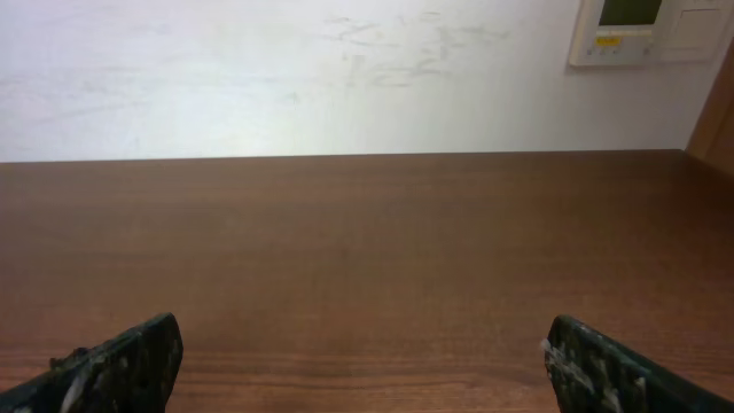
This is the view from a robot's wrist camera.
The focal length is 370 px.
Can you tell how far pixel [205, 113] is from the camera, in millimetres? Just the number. 584
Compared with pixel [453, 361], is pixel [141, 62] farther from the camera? Yes.
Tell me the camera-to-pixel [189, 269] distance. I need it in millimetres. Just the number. 380
